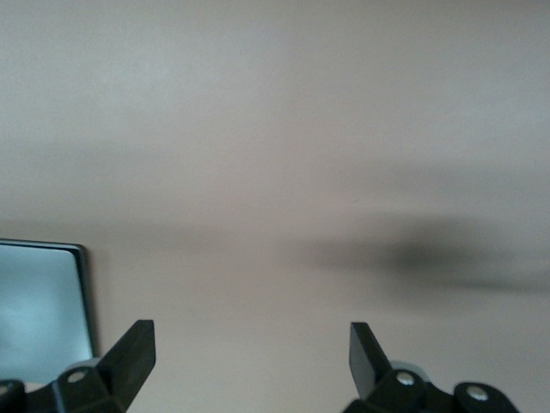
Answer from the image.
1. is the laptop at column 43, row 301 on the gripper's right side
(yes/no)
no
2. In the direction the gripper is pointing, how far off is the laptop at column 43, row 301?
About 26.0 centimetres along the axis.
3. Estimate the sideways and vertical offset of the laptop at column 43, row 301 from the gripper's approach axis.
It's 29.2 centimetres left and 9.3 centimetres down.
